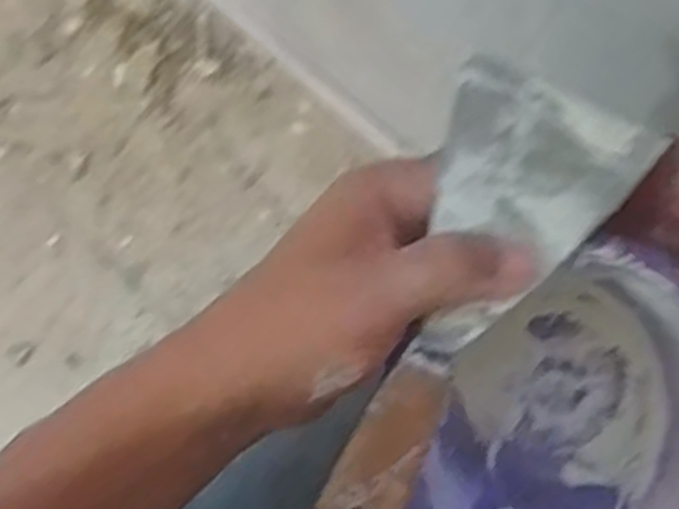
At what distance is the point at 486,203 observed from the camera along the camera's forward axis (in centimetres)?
30.1

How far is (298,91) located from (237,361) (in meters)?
0.642

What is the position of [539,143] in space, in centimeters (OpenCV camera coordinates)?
(6.7, -3.7, 29.7)

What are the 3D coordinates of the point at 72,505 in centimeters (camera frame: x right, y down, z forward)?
(-9.4, 9.0, 33.4)

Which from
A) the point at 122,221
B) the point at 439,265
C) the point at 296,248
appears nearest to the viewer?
the point at 439,265

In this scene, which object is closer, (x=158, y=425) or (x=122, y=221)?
(x=158, y=425)

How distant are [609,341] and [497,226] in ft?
0.289

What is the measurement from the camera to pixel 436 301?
0.280m

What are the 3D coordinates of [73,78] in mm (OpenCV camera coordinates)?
(-266, -178, 982)

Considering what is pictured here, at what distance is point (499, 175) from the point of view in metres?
0.300

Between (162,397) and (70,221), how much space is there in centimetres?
63.8

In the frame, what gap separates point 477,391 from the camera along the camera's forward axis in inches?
14.14

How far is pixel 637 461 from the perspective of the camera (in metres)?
0.349

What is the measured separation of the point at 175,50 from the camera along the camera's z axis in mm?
966

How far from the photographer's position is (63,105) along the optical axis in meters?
0.971

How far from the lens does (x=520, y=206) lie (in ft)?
0.972

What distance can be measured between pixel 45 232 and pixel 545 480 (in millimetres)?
678

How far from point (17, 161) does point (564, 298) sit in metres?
0.742

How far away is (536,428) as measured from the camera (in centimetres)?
35.9

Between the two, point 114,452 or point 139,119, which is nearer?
point 114,452

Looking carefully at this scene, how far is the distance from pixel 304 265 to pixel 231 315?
1.35 inches

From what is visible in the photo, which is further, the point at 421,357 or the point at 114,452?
the point at 114,452

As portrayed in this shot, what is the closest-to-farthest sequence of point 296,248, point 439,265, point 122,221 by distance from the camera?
point 439,265, point 296,248, point 122,221
